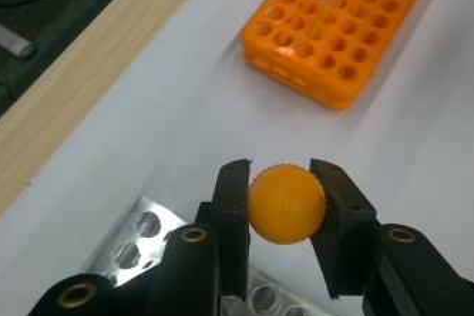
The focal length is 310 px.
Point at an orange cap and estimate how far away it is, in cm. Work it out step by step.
Pixel: (286, 198)
Edges: (286, 164), (286, 242)
Apparent size = 242 − 164 = 78 px
True size ≈ 2.1 cm
Depth = focal length × true size / apparent size = 310 × 2.1 / 78 = 8.3 cm
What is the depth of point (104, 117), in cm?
31.7
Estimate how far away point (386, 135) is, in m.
0.31
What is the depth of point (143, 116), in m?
0.32
